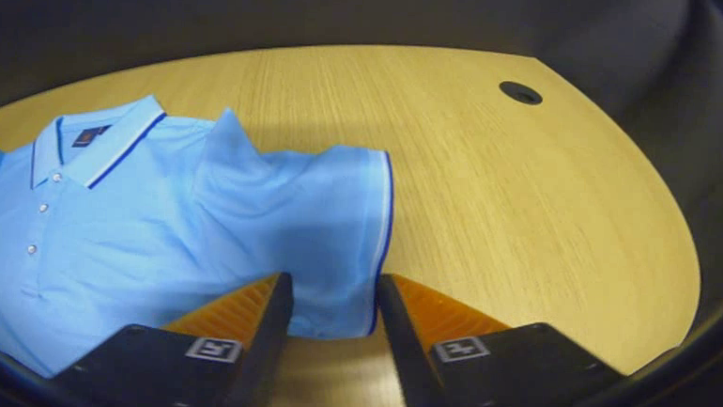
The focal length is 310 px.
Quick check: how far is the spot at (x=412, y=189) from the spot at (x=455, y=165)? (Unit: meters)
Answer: roughly 0.051m
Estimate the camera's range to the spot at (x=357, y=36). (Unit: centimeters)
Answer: roughly 35.2cm
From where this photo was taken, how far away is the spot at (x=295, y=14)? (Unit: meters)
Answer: roughly 0.296m
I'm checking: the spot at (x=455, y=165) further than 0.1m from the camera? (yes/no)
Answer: yes
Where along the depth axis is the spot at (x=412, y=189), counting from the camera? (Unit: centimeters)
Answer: roughly 22.4cm
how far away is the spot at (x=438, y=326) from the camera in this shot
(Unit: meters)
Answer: roughly 0.099m
